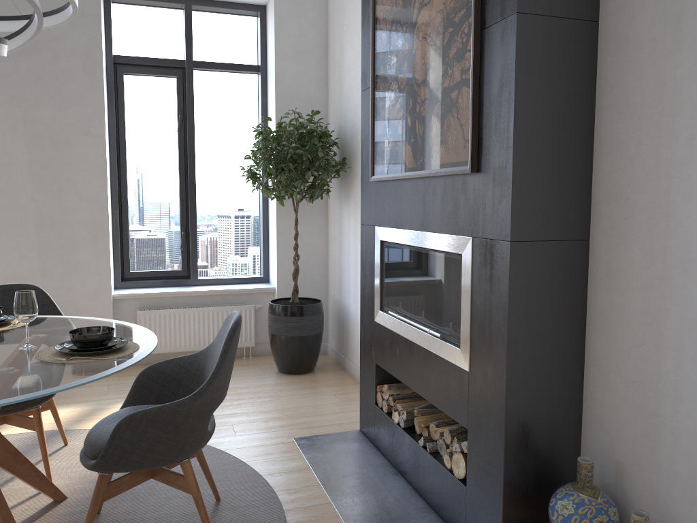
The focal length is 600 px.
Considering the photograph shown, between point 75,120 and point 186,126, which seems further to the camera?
point 186,126

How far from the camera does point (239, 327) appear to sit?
7.54 ft

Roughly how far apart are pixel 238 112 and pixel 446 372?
142 inches

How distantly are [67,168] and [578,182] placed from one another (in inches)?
150

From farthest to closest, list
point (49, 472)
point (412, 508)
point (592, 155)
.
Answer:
point (49, 472) > point (412, 508) > point (592, 155)

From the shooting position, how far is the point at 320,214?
16.9 ft

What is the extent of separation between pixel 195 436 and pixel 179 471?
93 centimetres

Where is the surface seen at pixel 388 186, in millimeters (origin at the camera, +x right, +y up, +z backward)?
(201, 374, -2999)

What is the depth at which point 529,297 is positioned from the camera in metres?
2.05

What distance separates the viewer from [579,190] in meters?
2.07

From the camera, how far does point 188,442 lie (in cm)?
217

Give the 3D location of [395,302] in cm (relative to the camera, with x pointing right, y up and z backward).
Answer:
(23, -20, -299)

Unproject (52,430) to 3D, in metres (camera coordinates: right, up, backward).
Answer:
(-1.73, -0.98, -3.53)

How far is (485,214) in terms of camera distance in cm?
214

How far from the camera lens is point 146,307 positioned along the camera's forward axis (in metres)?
4.93

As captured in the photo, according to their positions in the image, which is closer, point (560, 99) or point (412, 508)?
point (560, 99)

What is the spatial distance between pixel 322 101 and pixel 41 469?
134 inches

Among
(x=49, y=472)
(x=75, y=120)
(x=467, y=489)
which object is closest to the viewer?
(x=467, y=489)

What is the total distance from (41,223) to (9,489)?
228 cm

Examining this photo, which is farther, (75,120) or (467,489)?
(75,120)

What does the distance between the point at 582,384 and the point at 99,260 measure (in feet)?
12.2

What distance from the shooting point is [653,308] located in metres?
1.85

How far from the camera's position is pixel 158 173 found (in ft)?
16.9
